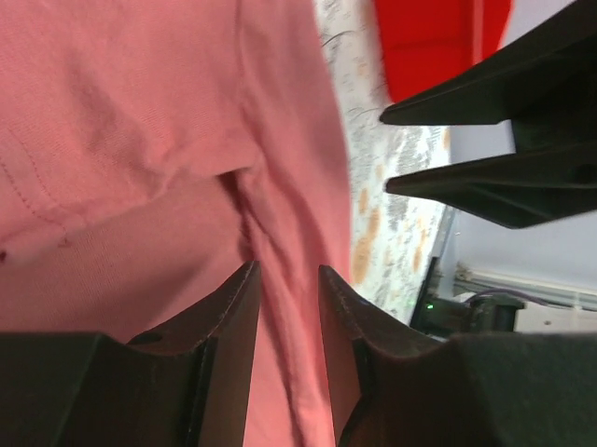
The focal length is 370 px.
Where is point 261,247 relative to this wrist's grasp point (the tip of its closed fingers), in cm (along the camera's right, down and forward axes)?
(-1.3, -0.8, 2.8)

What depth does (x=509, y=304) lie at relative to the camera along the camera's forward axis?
19.94 inches

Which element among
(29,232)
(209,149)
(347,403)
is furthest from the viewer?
(209,149)

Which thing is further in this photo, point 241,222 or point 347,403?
point 241,222

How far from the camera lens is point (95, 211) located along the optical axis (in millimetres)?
112

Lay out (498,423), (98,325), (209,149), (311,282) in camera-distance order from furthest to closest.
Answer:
(311,282) → (209,149) → (98,325) → (498,423)

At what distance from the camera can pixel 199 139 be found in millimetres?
141

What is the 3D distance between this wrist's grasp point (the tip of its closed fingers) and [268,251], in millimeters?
34

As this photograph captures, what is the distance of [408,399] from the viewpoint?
4.2 cm

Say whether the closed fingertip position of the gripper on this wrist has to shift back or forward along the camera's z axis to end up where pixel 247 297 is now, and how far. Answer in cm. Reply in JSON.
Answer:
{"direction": "back", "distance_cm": 4.5}

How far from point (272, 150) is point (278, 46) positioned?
5.1 centimetres

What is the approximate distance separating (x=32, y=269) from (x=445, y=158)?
0.619 meters

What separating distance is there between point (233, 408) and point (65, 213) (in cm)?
7.3

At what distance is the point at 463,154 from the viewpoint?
662mm

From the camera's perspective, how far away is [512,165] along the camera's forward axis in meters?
0.152

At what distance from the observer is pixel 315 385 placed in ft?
0.790

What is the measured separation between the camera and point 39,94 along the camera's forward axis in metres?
0.097

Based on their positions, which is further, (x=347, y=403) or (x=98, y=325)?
(x=98, y=325)

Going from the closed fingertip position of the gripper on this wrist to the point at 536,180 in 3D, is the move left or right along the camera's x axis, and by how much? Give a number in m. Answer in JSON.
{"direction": "right", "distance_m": 0.102}

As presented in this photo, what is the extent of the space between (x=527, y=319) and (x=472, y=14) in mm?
399

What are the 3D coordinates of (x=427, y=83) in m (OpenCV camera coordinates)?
(0.116, -0.122, 0.310)

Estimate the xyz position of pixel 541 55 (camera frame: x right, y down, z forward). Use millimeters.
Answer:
(104, -72, 151)

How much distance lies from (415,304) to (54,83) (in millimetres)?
542

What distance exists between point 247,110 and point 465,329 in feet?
1.682

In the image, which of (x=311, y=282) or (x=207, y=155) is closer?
(x=207, y=155)

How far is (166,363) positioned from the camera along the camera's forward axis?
0.044 m

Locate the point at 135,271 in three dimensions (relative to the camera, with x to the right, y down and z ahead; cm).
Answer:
(-5.5, 1.6, 12.9)
